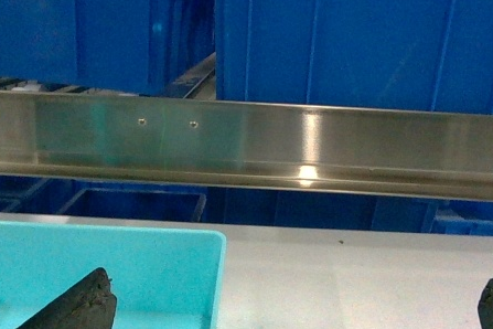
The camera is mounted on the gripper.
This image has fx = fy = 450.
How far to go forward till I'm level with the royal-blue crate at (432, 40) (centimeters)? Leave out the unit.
38.3
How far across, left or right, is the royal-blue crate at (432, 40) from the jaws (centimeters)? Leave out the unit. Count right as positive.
16.1
